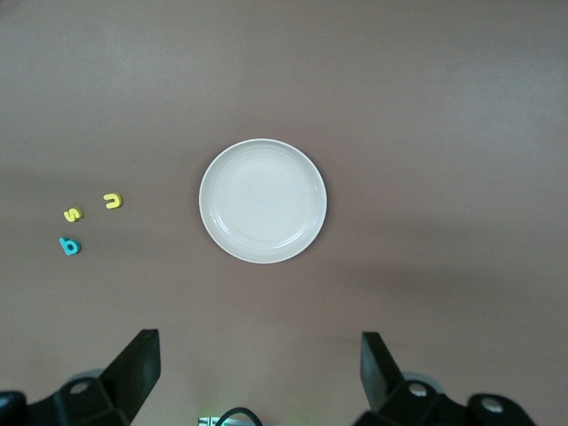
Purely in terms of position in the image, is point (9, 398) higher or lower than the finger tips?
lower
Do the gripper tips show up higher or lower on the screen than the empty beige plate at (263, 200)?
lower
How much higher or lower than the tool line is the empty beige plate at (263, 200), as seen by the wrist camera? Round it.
4cm up
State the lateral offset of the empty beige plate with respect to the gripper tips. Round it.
2cm to the left
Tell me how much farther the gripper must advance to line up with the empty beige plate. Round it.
40cm
